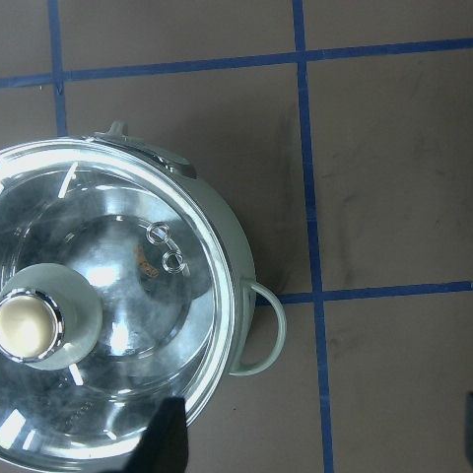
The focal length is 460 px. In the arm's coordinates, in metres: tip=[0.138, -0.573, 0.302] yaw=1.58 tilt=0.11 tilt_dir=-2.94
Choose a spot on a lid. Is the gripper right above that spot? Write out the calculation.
Lid: pixel (100, 227)
Spot straight below the gripper: (307, 298)
Offset right in the image ≈ -0.168 m
Offset up in the image ≈ 0.072 m
Image right, in the arm's axes = (cos(yaw), sin(yaw)) = (cos(1.58), sin(1.58)) = (-0.009, 1.000)
Image up, in the arm's axes = (-sin(yaw), cos(yaw)) = (-1.000, -0.009)
Move = offset right × image right + offset up × image up = -0.168 × (-0.009, 1.000) + 0.072 × (-1.000, -0.009) = (-0.070, -0.169) m
Goal = tip + move = (0.138, -0.573) + (-0.070, -0.169) = (0.068, -0.742) m
Distance to move = √((-0.070)² + (-0.169)²) = 0.183 m
Lined up (within 0.02 m)? 0.183 ≥ 0.02, so no
